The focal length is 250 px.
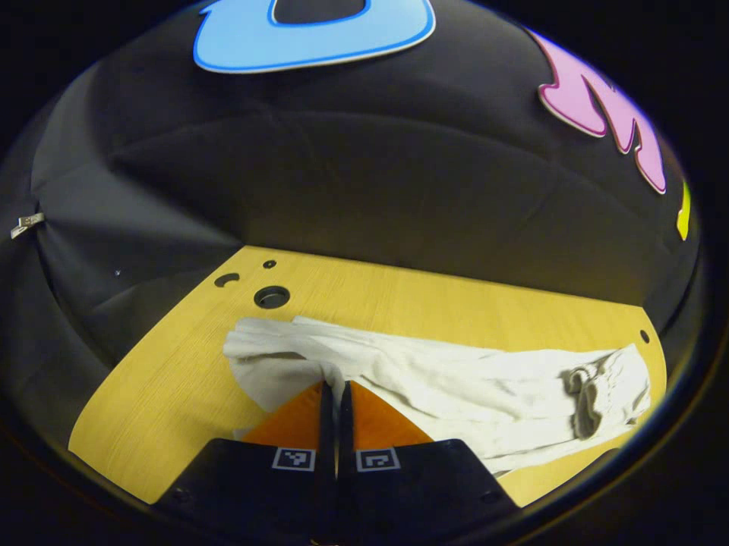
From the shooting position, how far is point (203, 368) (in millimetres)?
195

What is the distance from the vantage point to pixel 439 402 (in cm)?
18.8

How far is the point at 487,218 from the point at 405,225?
108 millimetres

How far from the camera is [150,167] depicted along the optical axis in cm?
23.9

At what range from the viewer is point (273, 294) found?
319 mm

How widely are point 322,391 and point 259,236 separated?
12.77 inches

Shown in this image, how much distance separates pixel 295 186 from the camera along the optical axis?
27.8 centimetres

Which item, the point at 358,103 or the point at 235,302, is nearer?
the point at 358,103

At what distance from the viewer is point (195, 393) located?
16.6 centimetres

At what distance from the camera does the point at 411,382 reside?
202mm

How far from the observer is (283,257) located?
403mm

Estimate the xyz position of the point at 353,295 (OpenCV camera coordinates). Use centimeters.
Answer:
(-1.5, 3.5, 33.1)

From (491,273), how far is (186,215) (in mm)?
527

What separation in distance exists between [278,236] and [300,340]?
0.219 metres

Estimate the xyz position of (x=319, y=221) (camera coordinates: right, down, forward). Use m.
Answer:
(-0.061, -0.081, 0.324)

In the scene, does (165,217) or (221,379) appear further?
(165,217)

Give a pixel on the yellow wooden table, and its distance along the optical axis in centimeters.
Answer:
(179, 379), 17.3 centimeters

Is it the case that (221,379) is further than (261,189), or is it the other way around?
(261,189)
